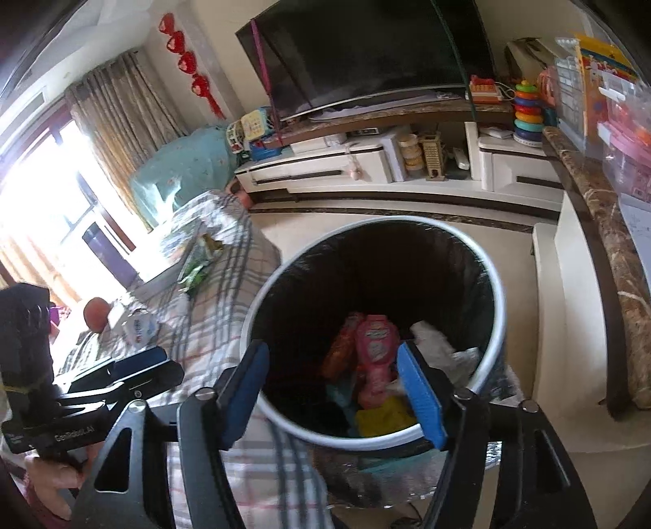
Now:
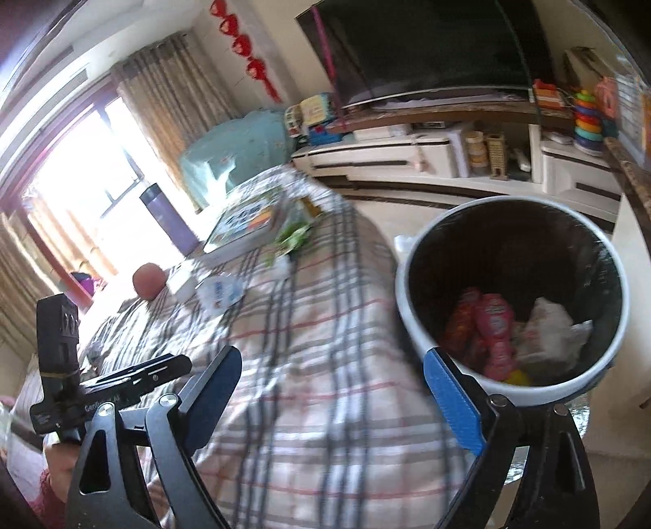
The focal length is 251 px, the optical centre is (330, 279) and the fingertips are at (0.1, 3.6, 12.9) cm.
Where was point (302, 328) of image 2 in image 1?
[192, 360]
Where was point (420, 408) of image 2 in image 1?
[261, 435]
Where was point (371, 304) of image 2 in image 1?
[233, 340]
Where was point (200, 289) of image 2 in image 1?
[125, 326]
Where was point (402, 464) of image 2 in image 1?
[245, 479]
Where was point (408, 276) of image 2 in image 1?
[260, 310]
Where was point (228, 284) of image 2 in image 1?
[145, 321]
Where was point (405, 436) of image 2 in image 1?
[246, 456]
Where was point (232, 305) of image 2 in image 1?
[151, 338]
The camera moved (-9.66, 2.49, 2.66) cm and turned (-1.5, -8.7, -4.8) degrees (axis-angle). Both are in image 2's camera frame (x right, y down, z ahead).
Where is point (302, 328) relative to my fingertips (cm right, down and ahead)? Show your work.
Match in image 1: (192, 360)
Lens distortion: too large to triangulate
Depth by eye ≈ 23.5 cm
Right of the camera = (x - centre x) × depth / focal length = (302 - 330) × 23.5 / 251 = -2.6 cm
Down from the camera = (y - centre y) × depth / focal length = (328 - 279) × 23.5 / 251 = 4.6 cm
From the fingertips = (right, down, depth) - fingertips = (-2.6, 4.6, 23.5) - (0.1, 3.6, 12.9) = (-2.7, 1.0, 10.6) cm
If I closed now, would that point be between the fingertips? no
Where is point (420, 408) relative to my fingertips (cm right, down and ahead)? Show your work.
Match in image 1: (261, 435)
Lens distortion: too large to triangulate
Depth by eye ≈ 13.8 cm
Right of the camera ≈ 5.8 cm
Down from the camera ≈ 8.3 cm
From the fingertips = (right, down, depth) - fingertips = (5.8, 8.3, 13.8) - (0.1, 3.6, 12.9) = (5.7, 4.7, 0.9) cm
If I closed now, would that point be between the fingertips? no
